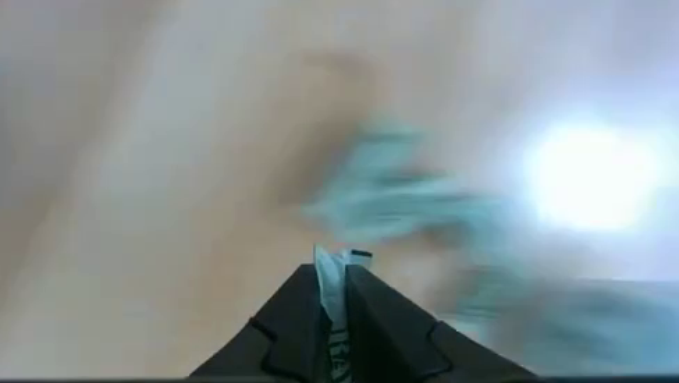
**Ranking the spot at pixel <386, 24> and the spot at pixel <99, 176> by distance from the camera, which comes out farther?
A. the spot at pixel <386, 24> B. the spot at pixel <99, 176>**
A.

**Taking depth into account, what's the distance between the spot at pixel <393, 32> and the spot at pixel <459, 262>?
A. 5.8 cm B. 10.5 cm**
B.

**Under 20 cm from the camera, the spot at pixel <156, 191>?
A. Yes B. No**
A.

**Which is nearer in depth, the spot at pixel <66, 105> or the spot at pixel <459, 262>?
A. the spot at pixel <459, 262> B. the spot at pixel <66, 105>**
B.

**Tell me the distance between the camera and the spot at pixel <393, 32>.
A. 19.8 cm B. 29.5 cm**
A.

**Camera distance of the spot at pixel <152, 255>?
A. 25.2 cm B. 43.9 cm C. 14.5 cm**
C.

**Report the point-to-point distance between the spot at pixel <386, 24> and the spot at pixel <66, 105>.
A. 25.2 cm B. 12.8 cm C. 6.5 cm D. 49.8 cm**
B.

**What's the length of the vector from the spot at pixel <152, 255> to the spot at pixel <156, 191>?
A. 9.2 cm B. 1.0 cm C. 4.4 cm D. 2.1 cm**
D.

